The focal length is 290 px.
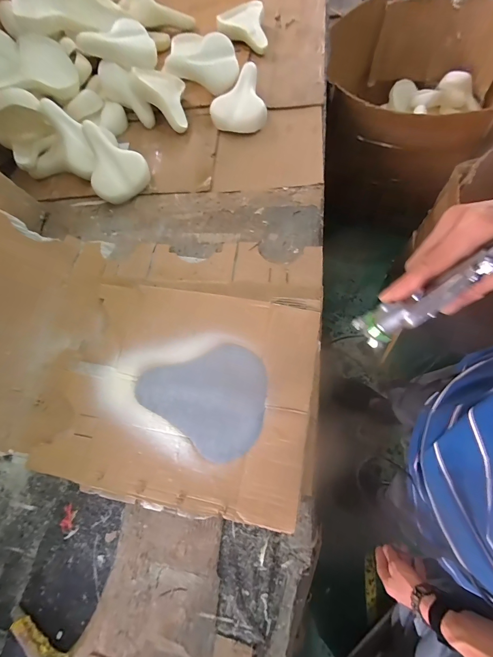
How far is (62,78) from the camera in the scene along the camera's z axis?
3.416ft

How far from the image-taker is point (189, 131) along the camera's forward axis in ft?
3.539

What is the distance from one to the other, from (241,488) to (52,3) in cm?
166.6

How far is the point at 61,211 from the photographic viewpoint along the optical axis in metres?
1.025

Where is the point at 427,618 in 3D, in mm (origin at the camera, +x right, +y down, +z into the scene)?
(272, 435, 439)

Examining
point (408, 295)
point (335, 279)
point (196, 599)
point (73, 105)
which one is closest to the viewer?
point (408, 295)

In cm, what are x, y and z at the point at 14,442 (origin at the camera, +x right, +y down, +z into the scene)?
(-56.0, 27.4, 70.6)

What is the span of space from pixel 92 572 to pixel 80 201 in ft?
3.547

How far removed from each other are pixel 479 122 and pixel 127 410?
58.28 inches

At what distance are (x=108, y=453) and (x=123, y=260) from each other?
0.538m

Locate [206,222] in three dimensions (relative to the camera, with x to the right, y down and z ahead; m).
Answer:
(-0.125, -0.327, 0.904)

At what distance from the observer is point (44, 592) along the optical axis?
1.921ft

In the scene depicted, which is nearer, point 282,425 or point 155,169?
point 282,425

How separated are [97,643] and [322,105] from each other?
1.565 metres

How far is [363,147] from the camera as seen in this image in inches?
48.40

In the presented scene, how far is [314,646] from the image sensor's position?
1099mm

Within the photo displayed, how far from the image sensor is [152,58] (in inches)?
43.59

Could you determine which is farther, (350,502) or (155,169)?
(350,502)

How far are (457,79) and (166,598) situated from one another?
7.660 feet

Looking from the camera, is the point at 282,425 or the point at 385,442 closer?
the point at 282,425

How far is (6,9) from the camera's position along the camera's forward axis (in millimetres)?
1081

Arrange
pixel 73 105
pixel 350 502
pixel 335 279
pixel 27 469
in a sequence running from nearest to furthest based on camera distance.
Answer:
pixel 27 469 → pixel 73 105 → pixel 350 502 → pixel 335 279

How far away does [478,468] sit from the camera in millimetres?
321
